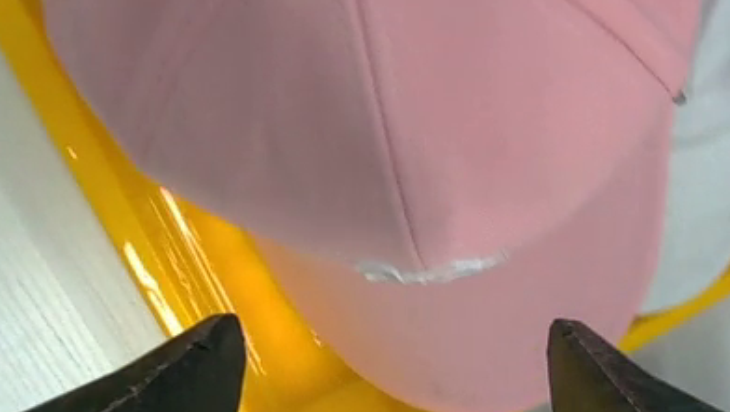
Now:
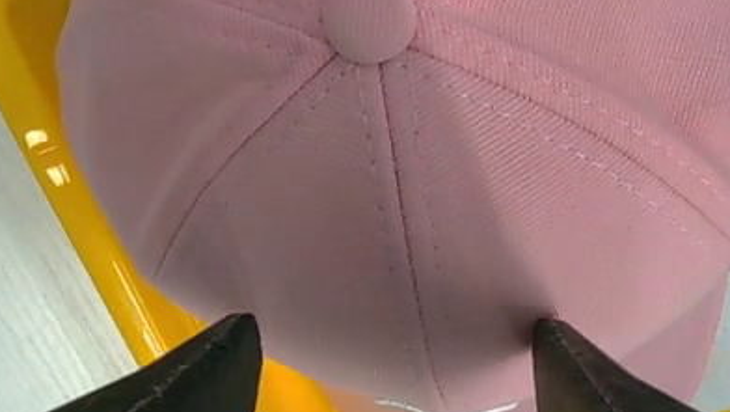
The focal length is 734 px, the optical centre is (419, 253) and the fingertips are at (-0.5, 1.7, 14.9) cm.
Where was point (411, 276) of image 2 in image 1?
[382, 123]
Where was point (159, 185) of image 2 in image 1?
[144, 54]
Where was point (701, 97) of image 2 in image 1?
out of view
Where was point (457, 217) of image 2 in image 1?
[417, 61]
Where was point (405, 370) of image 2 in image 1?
[382, 229]
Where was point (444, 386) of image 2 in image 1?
[420, 243]
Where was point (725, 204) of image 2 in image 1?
[650, 44]
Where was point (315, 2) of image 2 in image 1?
out of view
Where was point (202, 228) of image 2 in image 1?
[186, 98]
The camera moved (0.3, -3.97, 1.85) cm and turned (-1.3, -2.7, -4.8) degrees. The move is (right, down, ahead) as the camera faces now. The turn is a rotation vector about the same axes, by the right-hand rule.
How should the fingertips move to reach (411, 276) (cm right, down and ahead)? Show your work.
Same point in image 1: (382, 123)
Lens distortion: small
Corrected for the turn = (382, 123) rotated by (1.3, 2.7, 4.8) degrees = (428, 105)
Shift in y = 105 − 276 = -171 px
Pixels from centre = 105 − 253 = -148 px
Depth = (focal length × move down − pixels from centre × move ahead) / shift = (734 × (-3.97) − (-148) × 1.85) / (-171) = (-2913.98 − (-273.8)) / (-171) = -2640.18 / (-171) = 15.4 cm
Right of the camera = (x − centre x) × depth / focal length = (411 − 419) × 15.4 / 734 = -0.2 cm
Down from the camera = (y − centre y) × depth / focal length = (276 − 253) × 15.4 / 734 = 0.5 cm
Offset = (right, down, depth) − fingertips = (-0.2, 0.5, 15.4) − (-0.5, 1.7, 14.9) = (0.3, -1.2, 0.5) cm
Would closing now pinch that exact spot? maybe
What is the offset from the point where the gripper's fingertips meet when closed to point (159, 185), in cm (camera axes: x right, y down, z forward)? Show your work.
Same point in image 1: (144, 54)
Lens distortion: small
Corrected for the turn = (144, 54) rotated by (1.3, 2.7, 4.8) degrees = (199, 19)
Shift in y = 19 − 185 = -166 px
Pixels from centre = 19 − 253 = -234 px
Depth = (focal length × move down − pixels from centre × move ahead) / shift = (734 × (-3.97) − (-234) × 1.85) / (-166) = (-2913.98 − (-432.9)) / (-166) = -2481.08 / (-166) = 14.9 cm
Right of the camera = (x − centre x) × depth / focal length = (159 − 419) × 14.9 / 734 = -5.3 cm
Down from the camera = (y − centre y) × depth / focal length = (185 − 253) × 14.9 / 734 = -1.4 cm
Offset = (right, down, depth) − fingertips = (-5.3, -1.4, 14.9) − (-0.5, 1.7, 14.9) = (-4.8, -3.1, 0.0) cm
Would closing now pinch that exact spot? no
